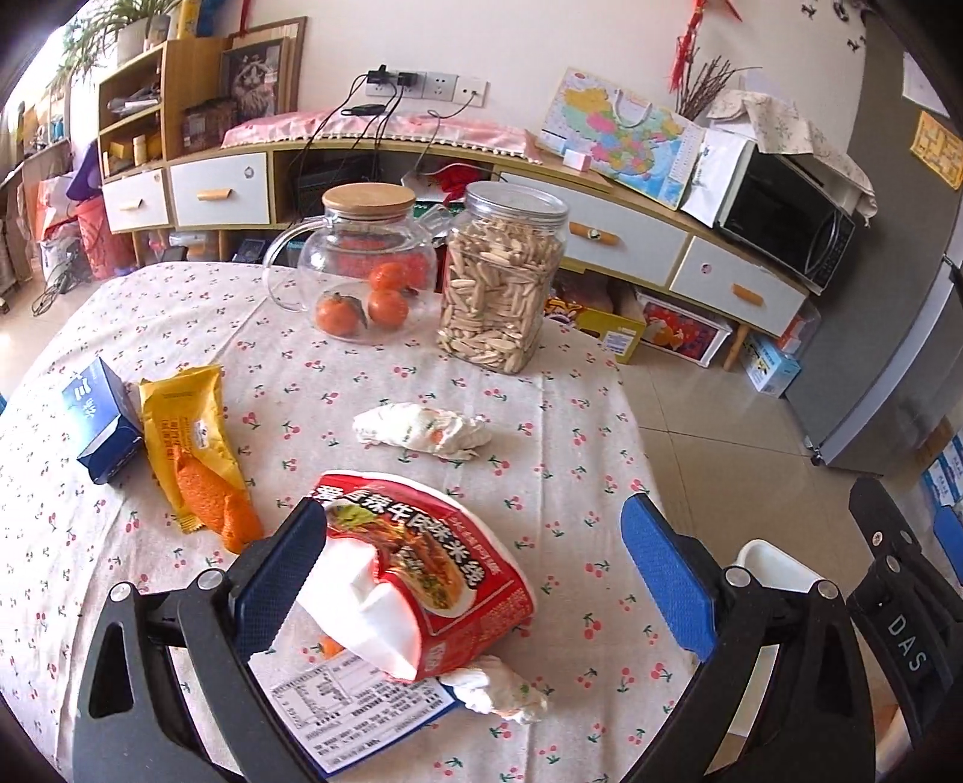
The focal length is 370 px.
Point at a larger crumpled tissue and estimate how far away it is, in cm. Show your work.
Location: (422, 428)
Endpoints: (356, 415), (486, 443)
Apparent size = √((486 - 356)² + (443 - 415)²) = 133 px
Physical size ≈ 9.4 cm
Distance = focal length · physical size / apparent size = 370 · 9.4 / 133 = 26.2 cm
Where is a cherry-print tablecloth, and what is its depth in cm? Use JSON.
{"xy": [578, 434], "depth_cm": 29.6}
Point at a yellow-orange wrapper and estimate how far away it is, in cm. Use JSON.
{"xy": [195, 447], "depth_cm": 21.0}
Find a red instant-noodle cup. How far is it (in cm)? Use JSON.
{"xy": [434, 573], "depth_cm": 14.4}
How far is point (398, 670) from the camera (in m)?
0.13
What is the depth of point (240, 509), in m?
0.18
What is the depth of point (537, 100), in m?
0.75
